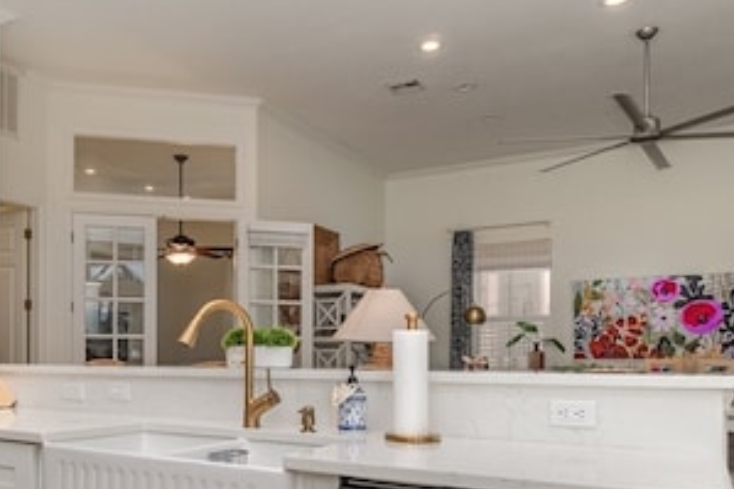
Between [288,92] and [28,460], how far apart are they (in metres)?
4.59

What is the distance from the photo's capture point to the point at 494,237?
802cm

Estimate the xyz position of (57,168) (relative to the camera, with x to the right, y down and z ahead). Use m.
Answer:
(-2.50, -0.61, 5.47)

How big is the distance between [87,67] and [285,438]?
4290 mm

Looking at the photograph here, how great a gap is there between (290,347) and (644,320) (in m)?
5.64

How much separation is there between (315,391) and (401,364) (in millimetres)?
462

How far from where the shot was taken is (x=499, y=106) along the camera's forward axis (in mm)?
6490

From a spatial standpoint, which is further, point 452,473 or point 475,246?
point 475,246

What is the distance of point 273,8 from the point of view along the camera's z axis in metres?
4.63

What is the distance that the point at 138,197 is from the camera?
5.77 meters

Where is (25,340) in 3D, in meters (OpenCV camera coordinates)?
(-2.74, 0.75, 5.22)

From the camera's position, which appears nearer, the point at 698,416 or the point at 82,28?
the point at 698,416

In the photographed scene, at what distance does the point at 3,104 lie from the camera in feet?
16.7

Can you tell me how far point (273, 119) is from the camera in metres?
6.48

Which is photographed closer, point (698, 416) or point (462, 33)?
point (698, 416)

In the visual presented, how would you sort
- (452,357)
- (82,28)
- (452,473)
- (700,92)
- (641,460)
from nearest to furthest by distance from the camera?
(452,473) → (641,460) → (82,28) → (700,92) → (452,357)

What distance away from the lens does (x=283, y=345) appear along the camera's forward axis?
91.7 inches

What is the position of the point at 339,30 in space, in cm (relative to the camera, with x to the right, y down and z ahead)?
(-22, -140, 498)

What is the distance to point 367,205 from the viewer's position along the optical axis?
323 inches

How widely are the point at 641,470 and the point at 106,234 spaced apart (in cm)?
492

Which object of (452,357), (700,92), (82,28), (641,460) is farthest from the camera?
(452,357)

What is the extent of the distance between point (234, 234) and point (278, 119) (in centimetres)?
119

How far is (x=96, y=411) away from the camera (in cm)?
259
